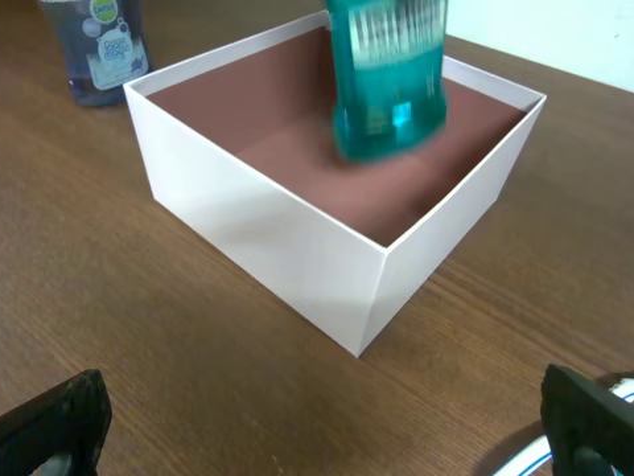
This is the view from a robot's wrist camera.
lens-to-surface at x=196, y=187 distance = 0.273 m
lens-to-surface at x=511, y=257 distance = 0.308 m
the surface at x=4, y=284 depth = 0.263 m
